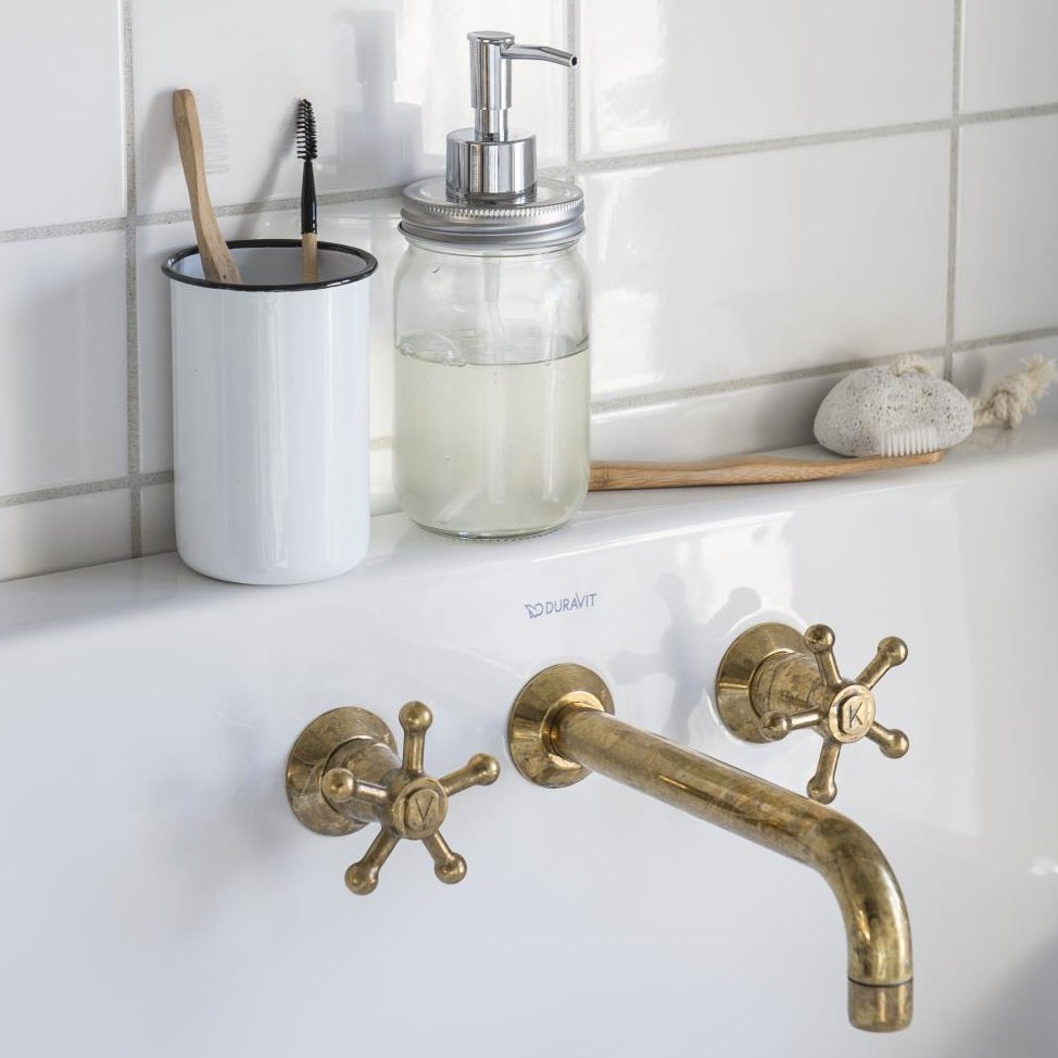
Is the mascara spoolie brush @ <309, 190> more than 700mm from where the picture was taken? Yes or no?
Yes
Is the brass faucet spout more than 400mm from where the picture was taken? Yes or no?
Yes
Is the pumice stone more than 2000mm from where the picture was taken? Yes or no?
No
